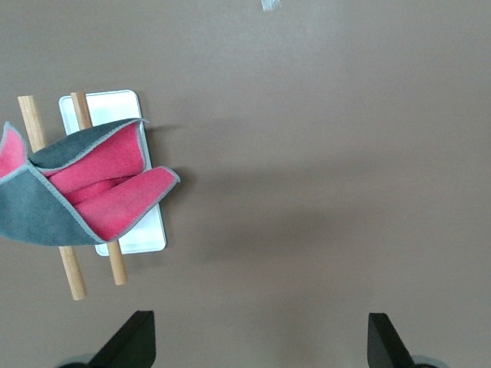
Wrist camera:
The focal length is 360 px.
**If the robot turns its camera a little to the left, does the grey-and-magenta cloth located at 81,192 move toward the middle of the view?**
Yes

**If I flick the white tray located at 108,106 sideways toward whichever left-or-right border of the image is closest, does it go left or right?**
Left

